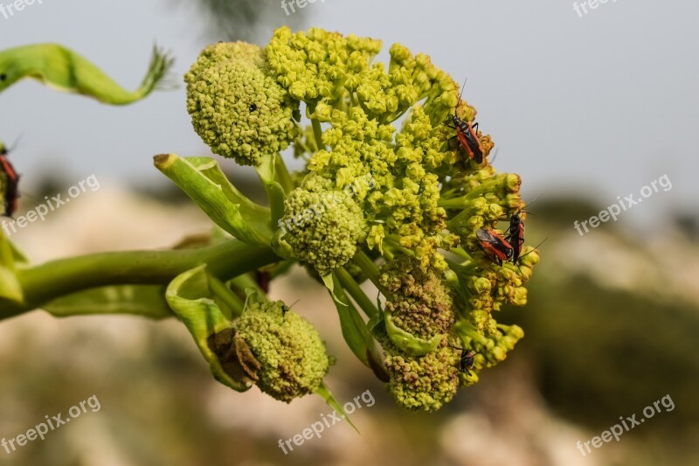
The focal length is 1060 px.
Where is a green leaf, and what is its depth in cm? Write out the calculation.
Position in the image: (114, 302)
Edges: (42, 306), (166, 301)
Size in pixels = √((166 - 42)² + (306 - 301)²) = 124 px
True size ≈ 4.6 cm
Distance from the camera = focal length × true size / size in pixels = 1060 × 4.6 / 124 = 39.3 cm
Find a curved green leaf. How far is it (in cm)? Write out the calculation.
Position in the image: (218, 197)
Edges: (162, 154), (271, 239)
Size in pixels = √((271 - 162)² + (239 - 154)²) = 138 px
True size ≈ 4.2 cm
Distance from the camera = focal length × true size / size in pixels = 1060 × 4.2 / 138 = 32.3 cm
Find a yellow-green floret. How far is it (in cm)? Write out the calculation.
Position in the image: (238, 103)
Edges: (205, 48), (270, 155)
Size in pixels = √((270 - 205)² + (155 - 48)²) = 125 px
True size ≈ 3.8 cm
Distance from the camera = focal length × true size / size in pixels = 1060 × 3.8 / 125 = 32.2 cm
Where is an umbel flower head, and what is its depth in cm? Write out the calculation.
Position in the image: (379, 211)
Edges: (269, 43), (489, 365)
Size in pixels = √((489 - 269)² + (365 - 43)²) = 390 px
True size ≈ 12.0 cm
Distance from the camera = focal length × true size / size in pixels = 1060 × 12.0 / 390 = 32.6 cm
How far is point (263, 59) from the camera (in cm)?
33.4
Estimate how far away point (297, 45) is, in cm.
32.9
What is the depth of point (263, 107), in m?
0.32
